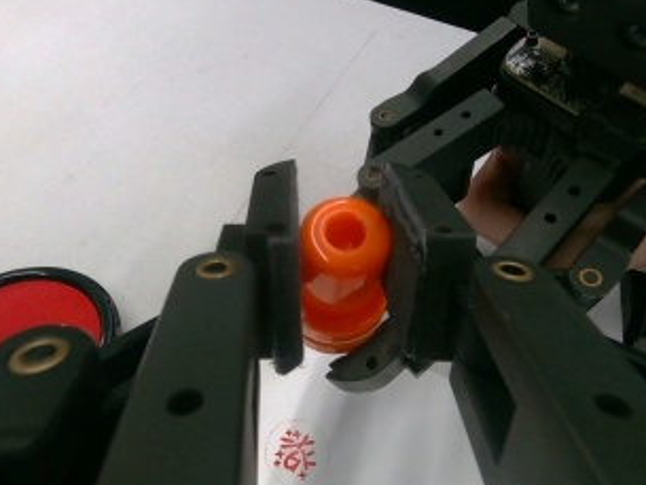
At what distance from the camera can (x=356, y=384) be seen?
0.11m

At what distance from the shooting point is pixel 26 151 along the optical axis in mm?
239

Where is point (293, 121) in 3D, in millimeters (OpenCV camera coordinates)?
(-19, -78, 296)

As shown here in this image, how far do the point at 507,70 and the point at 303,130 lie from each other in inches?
6.72

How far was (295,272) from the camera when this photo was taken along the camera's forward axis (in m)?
0.08

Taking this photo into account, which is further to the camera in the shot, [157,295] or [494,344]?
[157,295]

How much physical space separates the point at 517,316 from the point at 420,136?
0.283 feet

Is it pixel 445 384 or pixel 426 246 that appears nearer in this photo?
pixel 426 246

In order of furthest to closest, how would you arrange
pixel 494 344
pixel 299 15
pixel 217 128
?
1. pixel 299 15
2. pixel 217 128
3. pixel 494 344

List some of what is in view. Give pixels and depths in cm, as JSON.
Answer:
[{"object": "orange stamp", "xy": [342, 272], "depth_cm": 9.5}]

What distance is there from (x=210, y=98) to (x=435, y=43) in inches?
8.43

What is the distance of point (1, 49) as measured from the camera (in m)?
0.29

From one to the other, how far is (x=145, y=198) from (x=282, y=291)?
0.18m

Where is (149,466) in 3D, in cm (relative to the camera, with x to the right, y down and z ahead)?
(-1.6, 2.1, 4.2)

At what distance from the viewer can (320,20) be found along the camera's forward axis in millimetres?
393

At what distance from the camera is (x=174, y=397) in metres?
0.05

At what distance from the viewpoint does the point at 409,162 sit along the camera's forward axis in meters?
0.14

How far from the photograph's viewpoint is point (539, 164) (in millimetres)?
147
